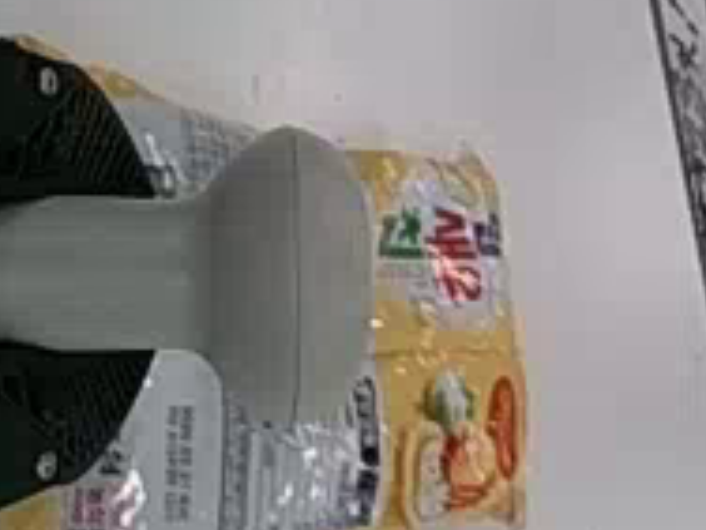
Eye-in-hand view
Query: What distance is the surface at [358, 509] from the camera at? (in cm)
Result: The depth of the surface at [358, 509] is 29.6 centimeters.
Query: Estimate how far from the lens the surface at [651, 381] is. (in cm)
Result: The distance between the lens and the surface at [651, 381] is 56.0 centimeters.
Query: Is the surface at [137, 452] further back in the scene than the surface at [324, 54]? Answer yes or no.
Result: No.
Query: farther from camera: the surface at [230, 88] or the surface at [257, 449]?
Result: Of the two, the surface at [230, 88] and the surface at [257, 449], the farther is the surface at [230, 88].
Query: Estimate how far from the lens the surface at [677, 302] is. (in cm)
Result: The surface at [677, 302] sits 61.2 centimeters from the camera.
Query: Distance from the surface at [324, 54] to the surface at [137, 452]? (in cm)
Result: Straight-line distance, the surface at [137, 452] to the surface at [324, 54]: 24.3 centimeters.
